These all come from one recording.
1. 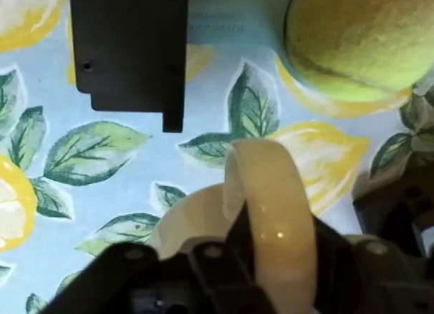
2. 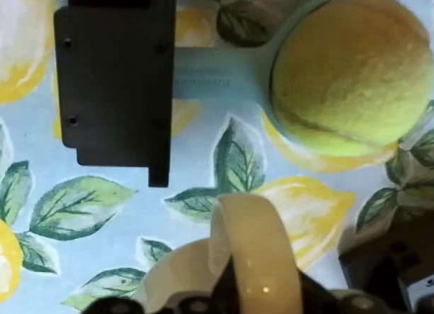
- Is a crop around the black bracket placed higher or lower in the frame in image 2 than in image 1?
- Lower.
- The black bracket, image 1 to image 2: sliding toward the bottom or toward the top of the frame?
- Toward the bottom.
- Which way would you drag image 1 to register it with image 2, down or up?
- Down.
